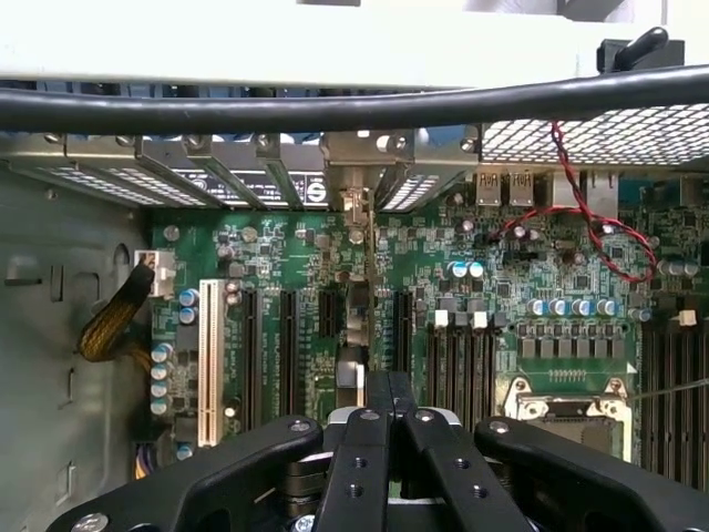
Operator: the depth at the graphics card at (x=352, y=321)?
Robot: approximately 17.6 cm
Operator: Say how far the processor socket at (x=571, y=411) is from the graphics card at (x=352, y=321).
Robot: approximately 15.1 cm
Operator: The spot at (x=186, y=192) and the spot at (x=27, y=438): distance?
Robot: approximately 10.9 cm
